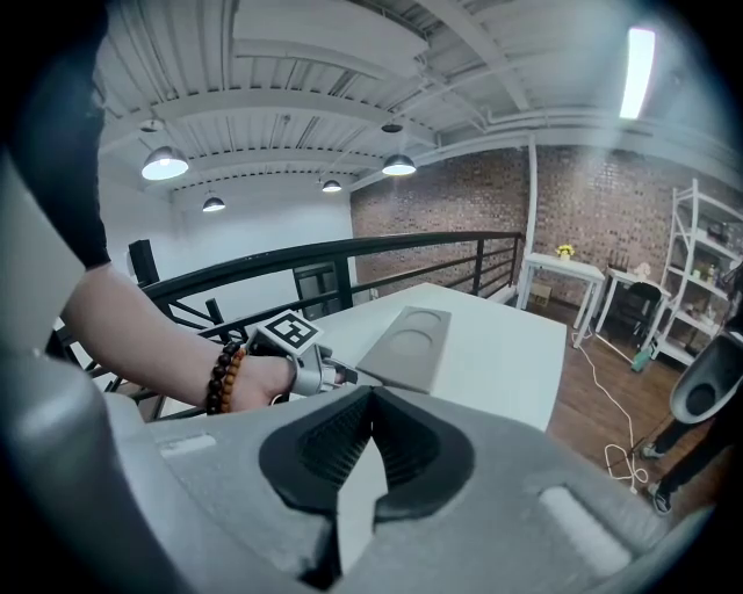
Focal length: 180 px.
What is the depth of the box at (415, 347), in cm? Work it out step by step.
True size ≈ 11.7 cm
Edges: (378, 339), (442, 354)
Size in pixels = √((442 − 378)² + (354 − 339)²) = 66 px
Distance from the camera = focal length × true size ÷ size in pixels = 180 × 11.7 ÷ 66 = 31.9 cm
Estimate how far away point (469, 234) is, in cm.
123.5
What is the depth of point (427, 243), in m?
0.992
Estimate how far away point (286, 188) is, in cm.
408.1
